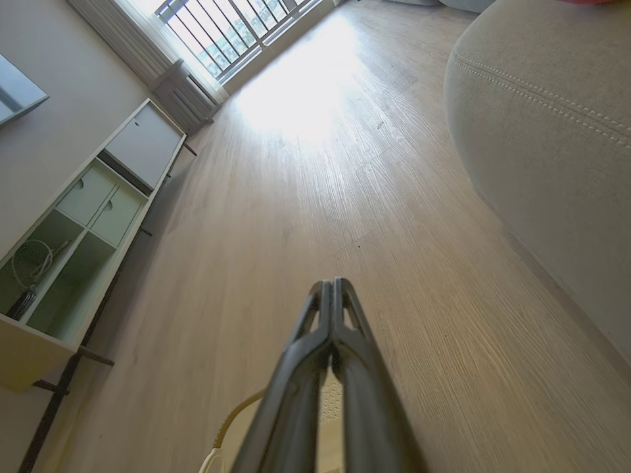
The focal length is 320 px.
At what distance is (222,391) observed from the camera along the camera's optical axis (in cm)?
79.6

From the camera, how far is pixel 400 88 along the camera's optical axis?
1.19 metres

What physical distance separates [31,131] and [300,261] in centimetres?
205.5

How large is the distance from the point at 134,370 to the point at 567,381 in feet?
4.06

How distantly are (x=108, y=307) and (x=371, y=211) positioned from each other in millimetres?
1542

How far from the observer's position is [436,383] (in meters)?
0.50

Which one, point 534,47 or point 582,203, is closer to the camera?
point 582,203

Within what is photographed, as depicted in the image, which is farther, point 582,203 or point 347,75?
point 347,75

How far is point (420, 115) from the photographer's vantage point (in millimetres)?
995

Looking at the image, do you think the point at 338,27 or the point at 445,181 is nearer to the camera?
the point at 445,181

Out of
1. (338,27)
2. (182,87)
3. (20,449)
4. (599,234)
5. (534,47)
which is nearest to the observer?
(599,234)

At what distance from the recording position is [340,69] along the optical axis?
5.835 ft

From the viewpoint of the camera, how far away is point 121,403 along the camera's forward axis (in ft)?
3.48

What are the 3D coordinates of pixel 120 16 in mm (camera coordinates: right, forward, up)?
(-1766, 2936, 1995)

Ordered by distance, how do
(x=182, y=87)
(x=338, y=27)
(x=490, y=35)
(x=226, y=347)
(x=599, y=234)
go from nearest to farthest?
(x=599, y=234)
(x=490, y=35)
(x=226, y=347)
(x=338, y=27)
(x=182, y=87)

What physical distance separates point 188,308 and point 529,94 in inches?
45.43

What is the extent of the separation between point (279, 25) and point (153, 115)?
1.86 meters

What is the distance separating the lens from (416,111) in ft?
3.38

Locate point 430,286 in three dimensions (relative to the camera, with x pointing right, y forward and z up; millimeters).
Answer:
(219, 609, -95)

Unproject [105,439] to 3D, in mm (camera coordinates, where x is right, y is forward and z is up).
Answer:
(-637, 991, -618)

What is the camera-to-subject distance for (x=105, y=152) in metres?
1.73

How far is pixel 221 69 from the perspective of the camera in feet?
11.54

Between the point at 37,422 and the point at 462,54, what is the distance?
1.81 m
